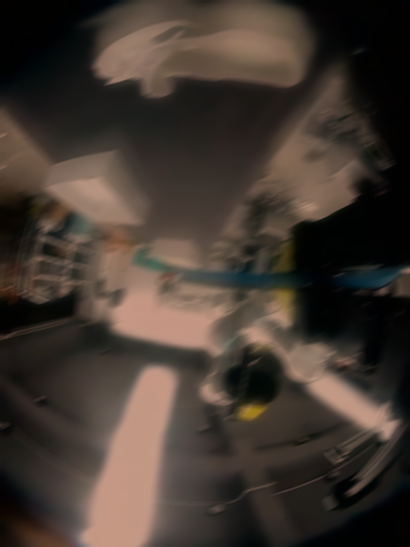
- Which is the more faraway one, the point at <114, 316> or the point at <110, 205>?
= point at <114, 316>
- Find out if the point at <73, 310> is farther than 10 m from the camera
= No
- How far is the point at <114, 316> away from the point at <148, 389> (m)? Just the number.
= 2.38
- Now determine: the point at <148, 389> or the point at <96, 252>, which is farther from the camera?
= point at <96, 252>
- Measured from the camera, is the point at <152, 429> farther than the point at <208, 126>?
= Yes
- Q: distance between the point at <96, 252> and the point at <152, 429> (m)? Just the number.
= 4.56
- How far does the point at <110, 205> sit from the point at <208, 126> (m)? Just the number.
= 0.57
